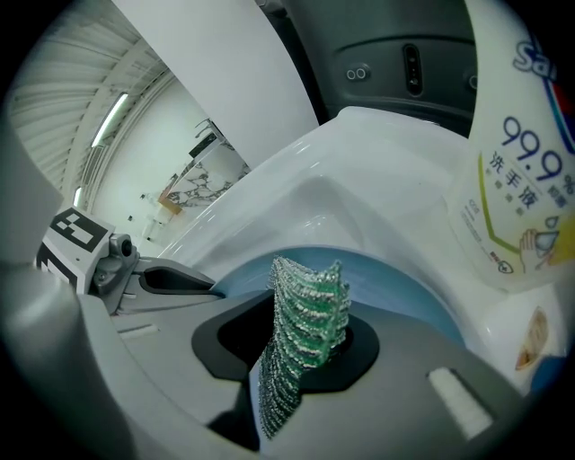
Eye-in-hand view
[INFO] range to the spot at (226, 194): 7.2 in.
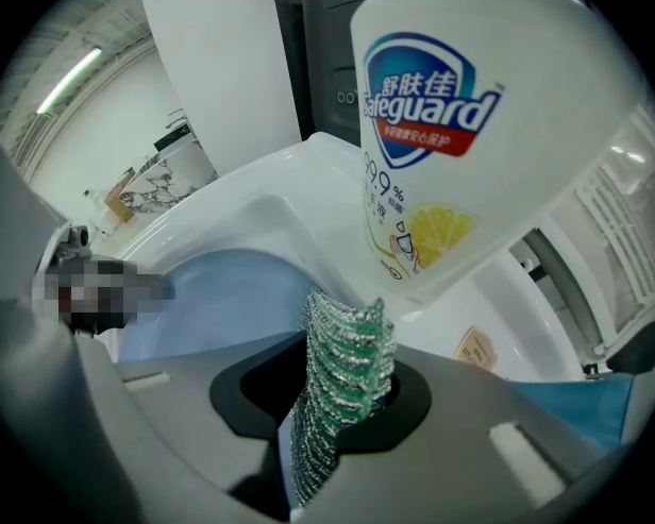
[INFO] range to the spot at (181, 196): 19.1 in.
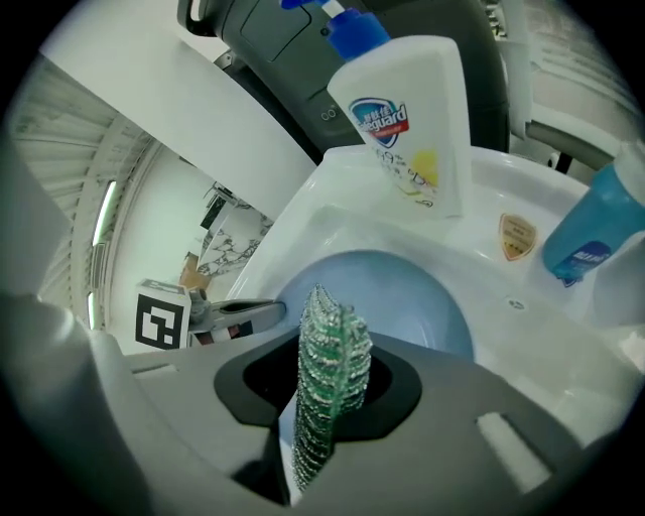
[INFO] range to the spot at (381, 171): 7.6 in.
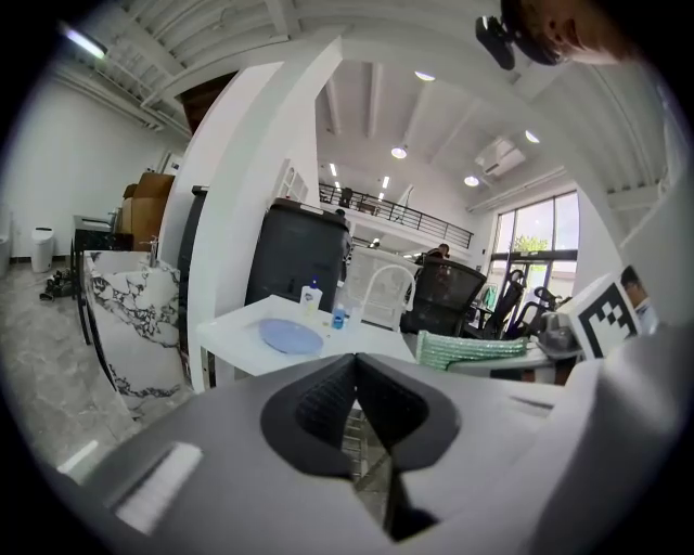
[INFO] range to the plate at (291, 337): 20.9 in.
